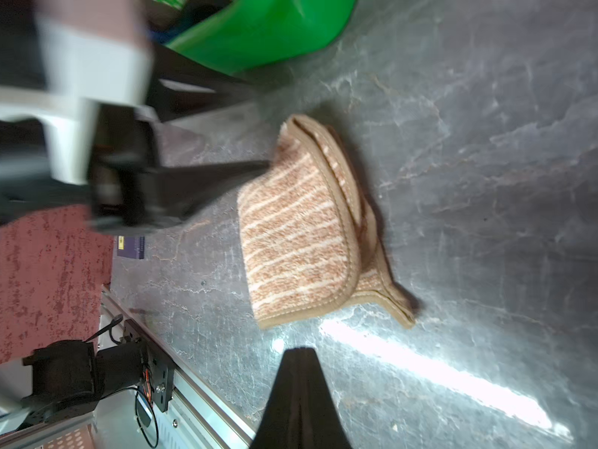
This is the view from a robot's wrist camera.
Prompt: depth from camera for the folded dishcloth located at x=299, y=233
Reply in plain English.
Response: Maybe 19.7 centimeters.

Prompt: depth from camera for point x=565, y=42
Reply in plain English.
Response: Maybe 12.8 centimeters.

Prompt: depth from camera for point x=37, y=109
Reply in plain English.
Response: Maybe 9.0 centimeters.

Prompt: depth from camera for point x=354, y=429
Reply in plain English.
Response: Maybe 19.0 centimeters.

Prompt: depth from camera for point x=472, y=251
Reply in plain English.
Response: Maybe 14.9 centimeters.

